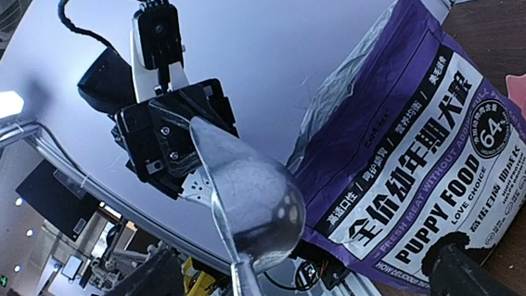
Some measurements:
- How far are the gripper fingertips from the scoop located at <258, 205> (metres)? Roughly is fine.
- approx 0.03 m
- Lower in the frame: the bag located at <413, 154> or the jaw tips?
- The jaw tips are lower in the frame.
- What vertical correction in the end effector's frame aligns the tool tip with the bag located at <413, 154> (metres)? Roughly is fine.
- Move 0.07 m down.
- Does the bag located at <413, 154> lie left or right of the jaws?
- Easy: right.
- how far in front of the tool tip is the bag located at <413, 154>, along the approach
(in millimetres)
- Still 175 mm.
